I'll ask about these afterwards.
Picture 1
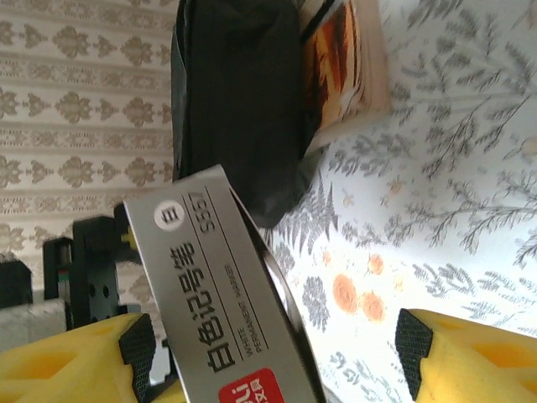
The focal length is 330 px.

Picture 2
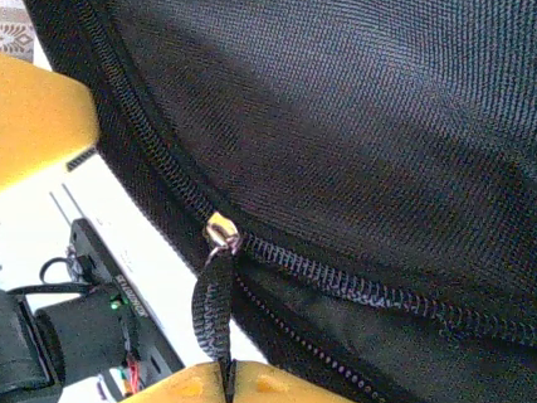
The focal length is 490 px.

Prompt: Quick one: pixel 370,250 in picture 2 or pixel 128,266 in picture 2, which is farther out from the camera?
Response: Pixel 128,266 in picture 2.

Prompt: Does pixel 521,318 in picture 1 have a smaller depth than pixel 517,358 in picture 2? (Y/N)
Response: N.

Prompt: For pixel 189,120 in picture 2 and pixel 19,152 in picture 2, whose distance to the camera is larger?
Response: Pixel 189,120 in picture 2.

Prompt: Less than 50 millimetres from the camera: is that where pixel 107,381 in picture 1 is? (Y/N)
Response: N.

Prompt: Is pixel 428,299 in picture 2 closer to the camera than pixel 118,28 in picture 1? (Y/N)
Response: Y.

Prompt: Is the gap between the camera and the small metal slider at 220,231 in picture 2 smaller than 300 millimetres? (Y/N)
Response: Y.

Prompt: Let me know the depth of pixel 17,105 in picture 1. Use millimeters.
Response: Approx. 674 millimetres.

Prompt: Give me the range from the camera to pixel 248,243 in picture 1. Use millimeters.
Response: Approx. 98 millimetres.

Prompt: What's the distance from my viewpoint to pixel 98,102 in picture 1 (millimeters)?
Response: Approx. 736 millimetres.

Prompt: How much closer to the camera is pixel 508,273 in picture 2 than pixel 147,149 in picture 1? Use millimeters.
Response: 676 millimetres.

